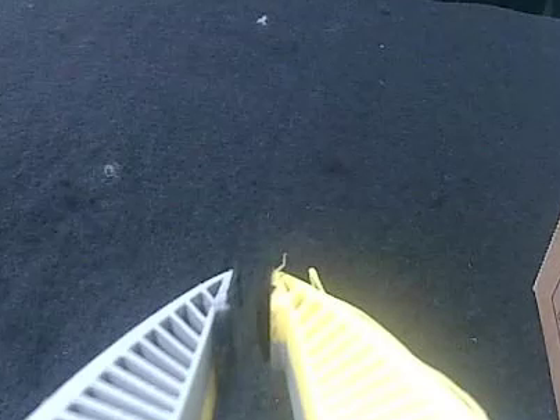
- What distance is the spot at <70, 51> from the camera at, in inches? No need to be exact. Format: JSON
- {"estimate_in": 13}
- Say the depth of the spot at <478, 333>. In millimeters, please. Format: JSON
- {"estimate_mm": 224}
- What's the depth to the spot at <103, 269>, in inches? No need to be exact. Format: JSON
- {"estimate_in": 10}
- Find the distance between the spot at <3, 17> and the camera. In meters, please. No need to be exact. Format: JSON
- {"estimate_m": 0.36}
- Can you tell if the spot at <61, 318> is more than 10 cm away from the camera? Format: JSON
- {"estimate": true}
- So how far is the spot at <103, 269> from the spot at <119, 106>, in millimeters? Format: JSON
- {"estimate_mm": 99}
